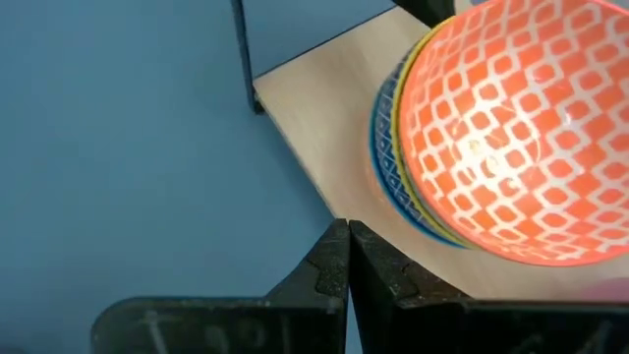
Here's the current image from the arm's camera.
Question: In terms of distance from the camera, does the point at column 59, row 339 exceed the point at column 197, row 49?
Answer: no

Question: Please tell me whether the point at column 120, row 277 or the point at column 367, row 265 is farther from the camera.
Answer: point at column 120, row 277

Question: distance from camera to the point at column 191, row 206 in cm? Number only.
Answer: 24.0

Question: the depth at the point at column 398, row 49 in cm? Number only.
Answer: 24.6

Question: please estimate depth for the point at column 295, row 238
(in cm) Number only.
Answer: 24.7

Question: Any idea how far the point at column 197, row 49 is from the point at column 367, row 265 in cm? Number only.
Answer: 25.6

